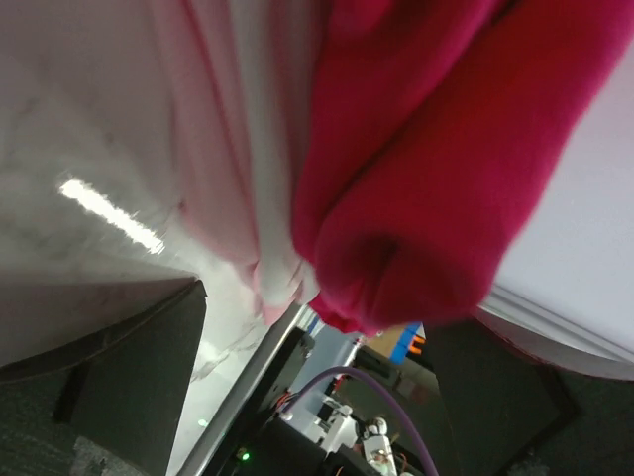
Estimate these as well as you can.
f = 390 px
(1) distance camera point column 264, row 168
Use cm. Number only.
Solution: 9.7
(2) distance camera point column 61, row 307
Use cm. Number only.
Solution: 9.9
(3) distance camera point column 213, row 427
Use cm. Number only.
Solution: 25.3
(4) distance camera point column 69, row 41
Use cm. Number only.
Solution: 7.2
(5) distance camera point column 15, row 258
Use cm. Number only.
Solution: 8.2
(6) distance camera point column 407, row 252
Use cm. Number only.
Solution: 8.1
